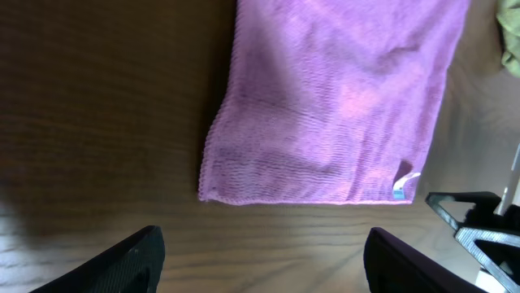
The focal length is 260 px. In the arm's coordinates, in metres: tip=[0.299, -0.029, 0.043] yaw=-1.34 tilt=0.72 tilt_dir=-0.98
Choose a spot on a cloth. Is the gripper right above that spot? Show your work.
Cloth: at (320, 134)
Where the gripper would land: (190, 191)
Gap right in the image ≈ 0.093 m
Gap up in the image ≈ 0.022 m
Image right, in the arm's axes = (cos(yaw), sin(yaw)) = (cos(-1.34), sin(-1.34)) = (0.229, -0.973)
Image up, in the arm's axes = (-sin(yaw), cos(yaw)) = (0.973, 0.229)
Move = gap right · image right + gap up · image up = 0.093 · (0.229, -0.973) + 0.022 · (0.973, 0.229) = (0.043, -0.085) m
Goal = tip + move = (0.299, -0.029) + (0.043, -0.085) = (0.342, -0.114) m
Length of the move = √(0.043² + (-0.085)²) = 0.095 m
Lined up (within 0.02 m)? 0.095 ≥ 0.02, so no
